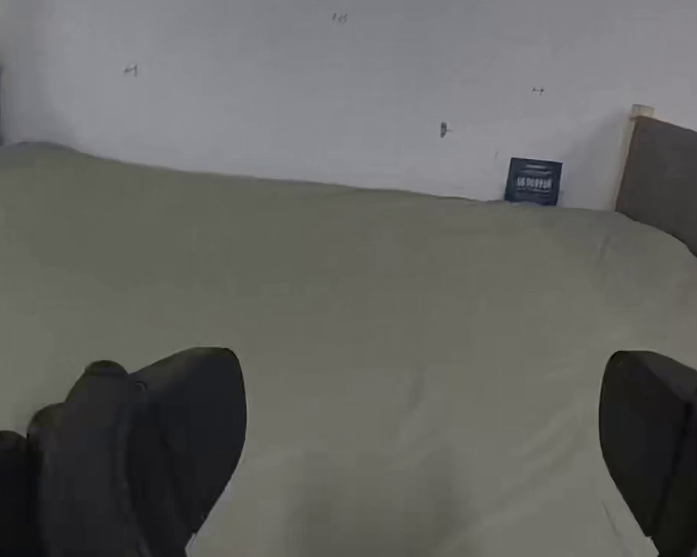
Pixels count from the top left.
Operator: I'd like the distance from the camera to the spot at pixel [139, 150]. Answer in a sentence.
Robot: Measured from the camera, the spot at pixel [139, 150] is 1244 millimeters away.
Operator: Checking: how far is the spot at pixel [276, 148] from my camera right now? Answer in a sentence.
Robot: As far as I can tell, the spot at pixel [276, 148] is 1214 millimeters from the camera.
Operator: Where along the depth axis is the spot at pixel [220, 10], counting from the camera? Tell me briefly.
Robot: The spot at pixel [220, 10] sits 1037 millimeters from the camera.
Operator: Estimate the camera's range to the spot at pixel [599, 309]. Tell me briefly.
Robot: The spot at pixel [599, 309] sits 651 millimeters from the camera.
